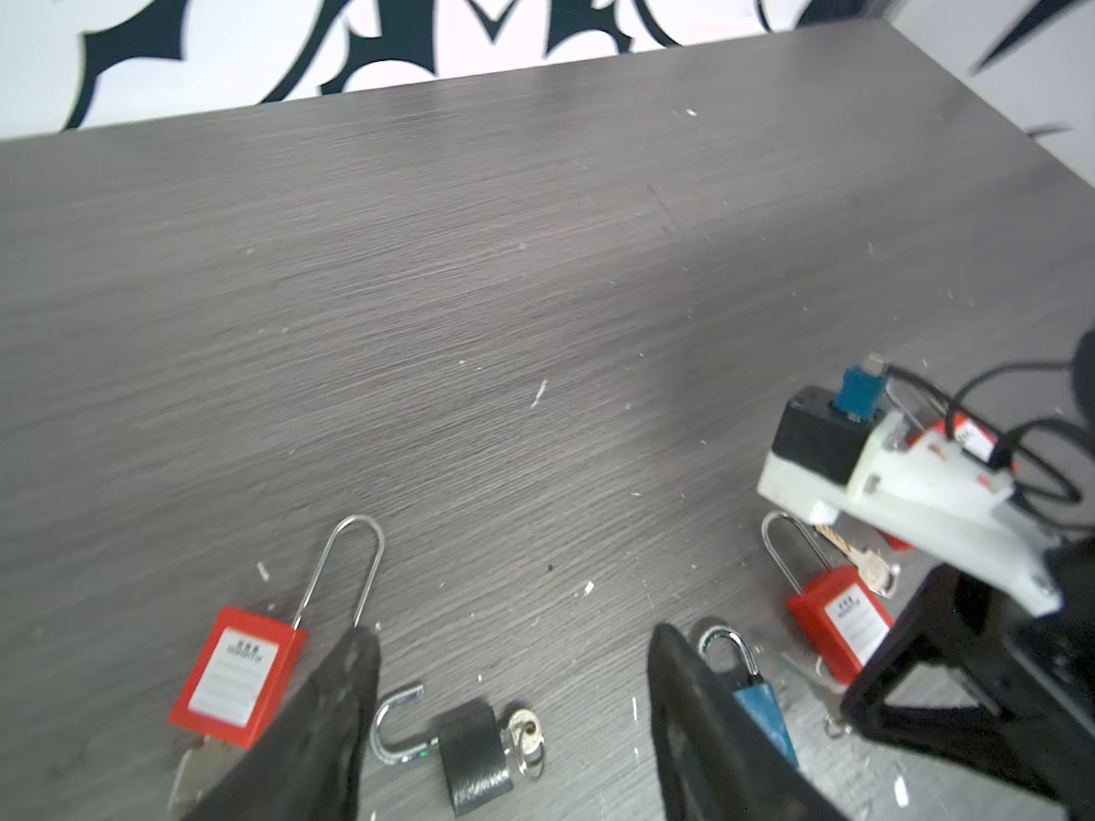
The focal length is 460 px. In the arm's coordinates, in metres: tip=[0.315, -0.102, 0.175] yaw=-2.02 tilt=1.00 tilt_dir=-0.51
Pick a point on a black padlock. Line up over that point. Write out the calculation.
Black padlock: at (474, 754)
Spot straight below the gripper: (474, 671)
Offset right in the picture ≈ 0.000 m
Offset up in the picture ≈ -0.031 m
Picture right, in the arm's axes = (cos(yaw), sin(yaw)) = (cos(-2.02), sin(-2.02)) = (-0.434, -0.901)
Picture up, in the arm's axes = (-sin(yaw), cos(yaw)) = (0.901, -0.434)
Move = offset right · picture right + offset up · picture up = 0.000 · (-0.434, -0.901) + (-0.031) · (0.901, -0.434) = (-0.028, 0.013) m
Target = tip + move = (0.315, -0.102) + (-0.028, 0.013) = (0.287, -0.089) m
Distance to move = √((-0.028)² + 0.013²) = 0.031 m
Already lined up (within 0.02 m)? 0.031 ≥ 0.02, so no
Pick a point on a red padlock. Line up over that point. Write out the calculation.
Red padlock: at (238, 675)
Spot straight below the gripper: (474, 671)
Offset right in the picture ≈ -0.108 m
Offset up in the picture ≈ -0.001 m
Picture right, in the arm's axes = (cos(yaw), sin(yaw)) = (cos(-2.02), sin(-2.02)) = (-0.434, -0.901)
Picture up, in the arm's axes = (-sin(yaw), cos(yaw)) = (0.901, -0.434)
Move = offset right · picture right + offset up · picture up = -0.108 · (-0.434, -0.901) + (-0.001) · (0.901, -0.434) = (0.046, 0.098) m
Target = tip + move = (0.315, -0.102) + (0.046, 0.098) = (0.361, -0.004) m
Distance to move = √(0.046² + 0.098²) = 0.108 m
Already lined up (within 0.02 m)? 0.108 ≥ 0.02, so no
